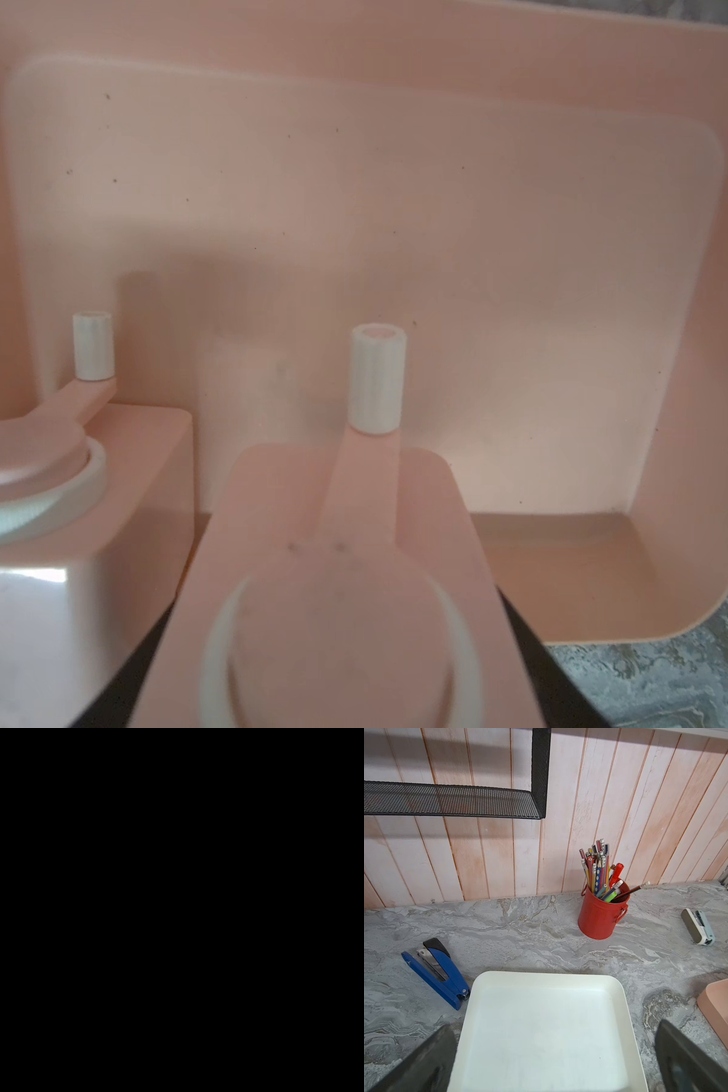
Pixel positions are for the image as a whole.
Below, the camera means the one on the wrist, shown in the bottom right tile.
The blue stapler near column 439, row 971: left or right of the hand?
Left.

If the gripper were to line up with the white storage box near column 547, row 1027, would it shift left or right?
Left.

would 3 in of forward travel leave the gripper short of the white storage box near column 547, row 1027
Yep.

